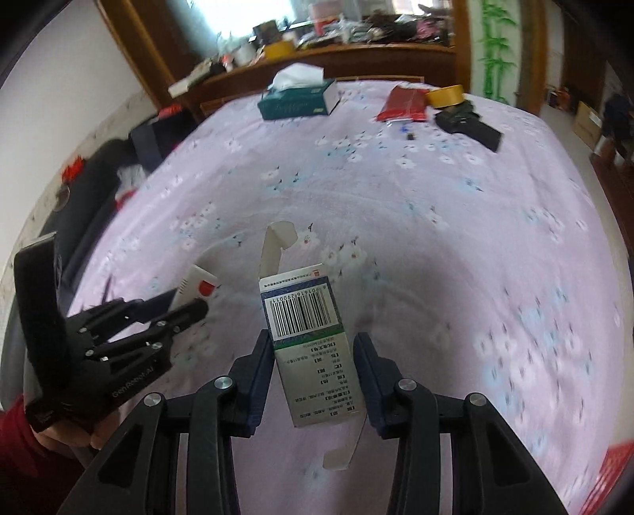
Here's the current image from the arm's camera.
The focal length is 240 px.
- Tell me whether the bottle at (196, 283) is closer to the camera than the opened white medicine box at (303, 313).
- no
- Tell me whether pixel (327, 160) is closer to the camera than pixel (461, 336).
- no
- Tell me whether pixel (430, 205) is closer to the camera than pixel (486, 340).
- no
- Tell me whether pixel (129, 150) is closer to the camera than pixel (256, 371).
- no
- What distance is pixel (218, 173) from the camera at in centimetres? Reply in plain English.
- The z-distance from the camera to pixel (218, 173) is 36.7 cm.
